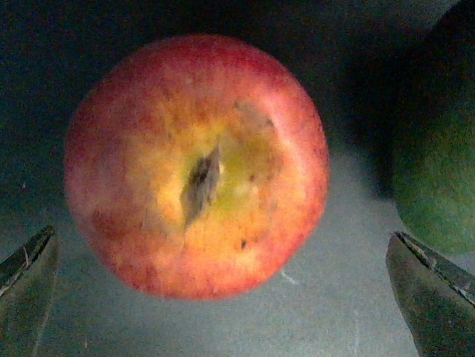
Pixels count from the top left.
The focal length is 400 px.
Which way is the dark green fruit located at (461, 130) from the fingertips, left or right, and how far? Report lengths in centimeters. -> 6 to the right
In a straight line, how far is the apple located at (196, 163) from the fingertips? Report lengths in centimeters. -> 3
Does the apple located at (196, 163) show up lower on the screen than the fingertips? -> no
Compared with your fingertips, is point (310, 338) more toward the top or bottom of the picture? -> bottom
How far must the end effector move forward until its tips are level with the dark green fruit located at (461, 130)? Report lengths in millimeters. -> 17
